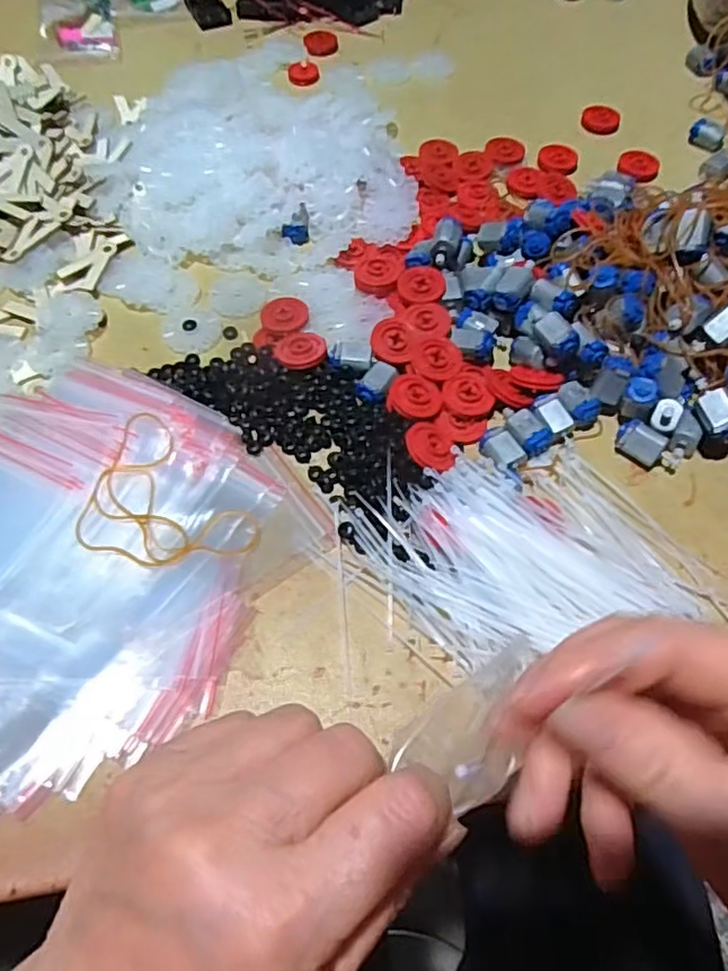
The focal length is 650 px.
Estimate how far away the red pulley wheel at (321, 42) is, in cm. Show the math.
Endpoints: (303, 43), (338, 43)
True span ≈ 3.4 cm
Apparent span = 338 − 303 = 35 px
Distance from the camera = focal length × true span / apparent span = 650 × 3.4 / 35 = 63.1 cm
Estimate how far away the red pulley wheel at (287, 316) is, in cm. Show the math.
Endpoints: (259, 316), (309, 316)
True span ≈ 3.3 cm
Apparent span = 309 − 259 = 50 px
Distance from the camera = focal length × true span / apparent span = 650 × 3.3 / 50 = 42.9 cm
